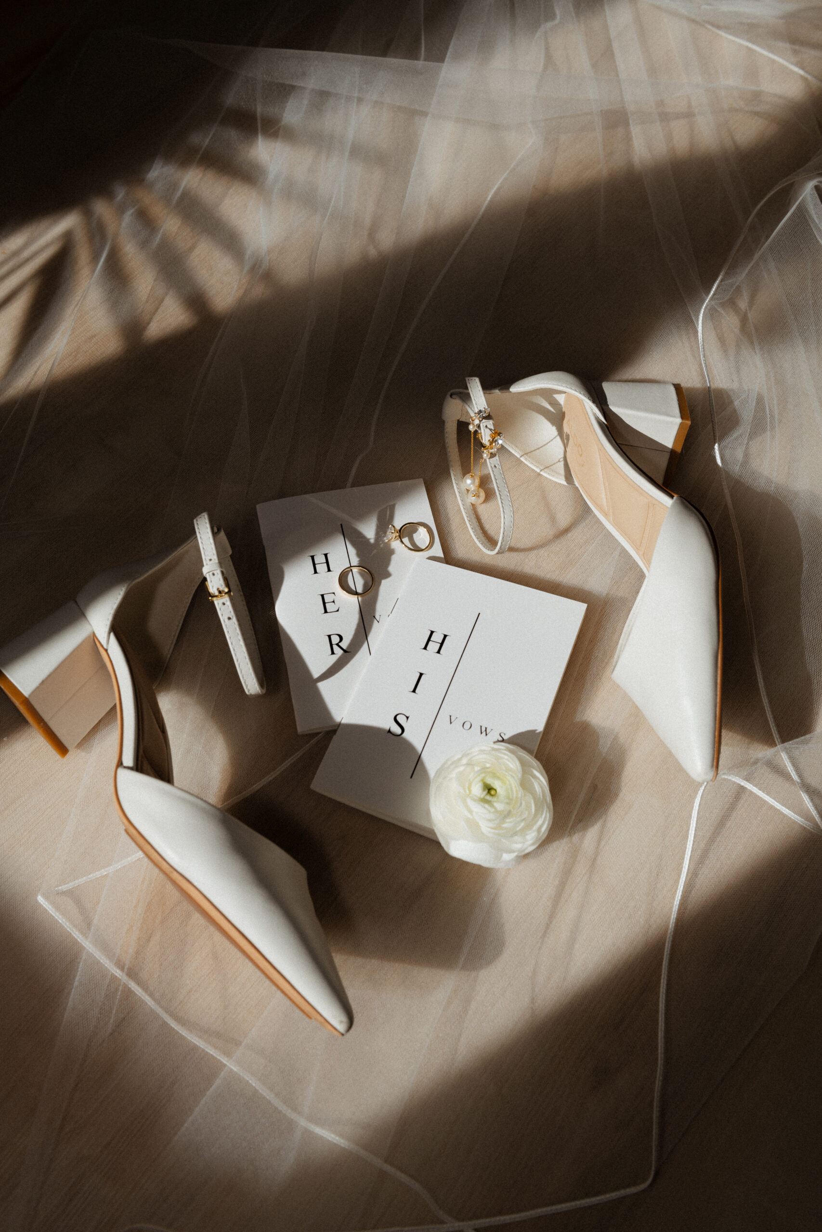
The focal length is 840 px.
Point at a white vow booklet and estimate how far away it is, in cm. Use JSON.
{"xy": [448, 686], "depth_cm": 46.1}
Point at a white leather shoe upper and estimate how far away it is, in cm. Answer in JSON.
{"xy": [678, 642], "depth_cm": 41.7}
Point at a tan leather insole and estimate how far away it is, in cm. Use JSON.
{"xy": [610, 483], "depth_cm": 48.4}
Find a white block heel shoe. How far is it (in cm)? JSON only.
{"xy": [635, 513], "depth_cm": 47.3}
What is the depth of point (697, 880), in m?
0.418
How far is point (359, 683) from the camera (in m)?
0.467
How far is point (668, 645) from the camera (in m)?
0.420
